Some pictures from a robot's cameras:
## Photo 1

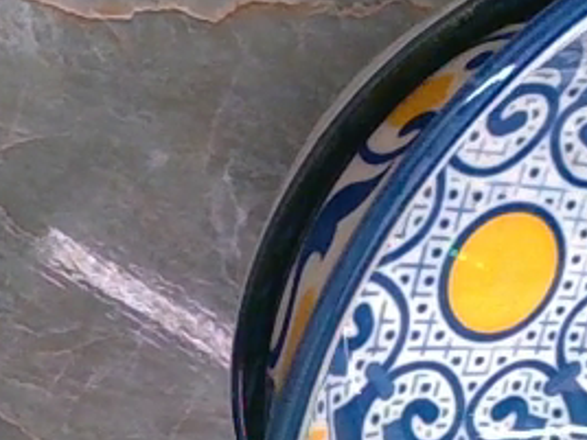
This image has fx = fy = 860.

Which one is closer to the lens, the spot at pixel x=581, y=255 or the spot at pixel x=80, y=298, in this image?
spot at pixel x=581, y=255

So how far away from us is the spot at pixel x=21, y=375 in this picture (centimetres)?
17.9

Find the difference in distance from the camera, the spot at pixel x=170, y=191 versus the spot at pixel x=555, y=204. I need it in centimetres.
3.0

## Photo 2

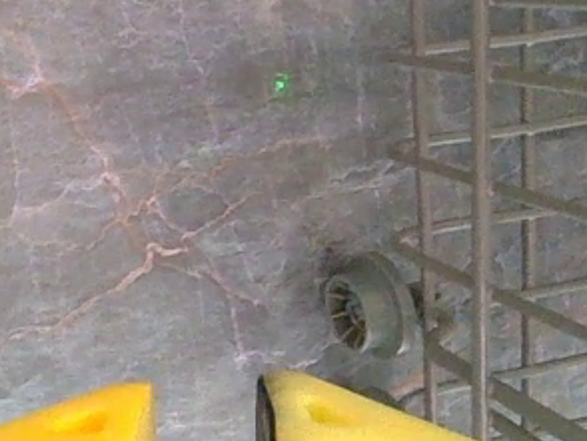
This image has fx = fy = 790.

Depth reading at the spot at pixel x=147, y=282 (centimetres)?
25.0

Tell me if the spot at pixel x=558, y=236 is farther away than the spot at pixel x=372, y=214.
yep

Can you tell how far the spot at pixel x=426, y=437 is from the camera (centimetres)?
7.8

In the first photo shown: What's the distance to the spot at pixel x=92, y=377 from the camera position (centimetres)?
18.1

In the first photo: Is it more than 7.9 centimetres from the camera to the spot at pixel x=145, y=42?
yep

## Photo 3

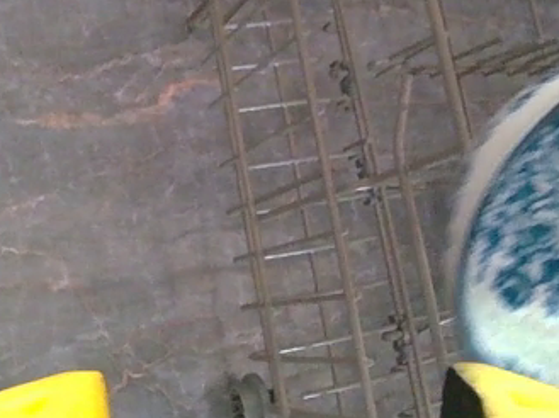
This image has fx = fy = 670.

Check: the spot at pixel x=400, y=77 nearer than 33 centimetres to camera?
nope

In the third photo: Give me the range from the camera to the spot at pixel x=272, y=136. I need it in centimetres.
47.8

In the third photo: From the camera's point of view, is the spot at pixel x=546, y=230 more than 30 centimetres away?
nope

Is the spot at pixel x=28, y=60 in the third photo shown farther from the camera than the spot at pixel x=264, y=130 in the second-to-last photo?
yep

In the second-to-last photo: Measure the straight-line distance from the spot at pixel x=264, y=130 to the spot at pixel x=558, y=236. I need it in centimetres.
15.2

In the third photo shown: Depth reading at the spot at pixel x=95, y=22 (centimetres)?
43.9

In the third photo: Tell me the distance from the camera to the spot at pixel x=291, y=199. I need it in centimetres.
48.4

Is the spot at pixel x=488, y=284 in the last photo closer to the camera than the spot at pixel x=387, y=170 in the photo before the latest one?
yep

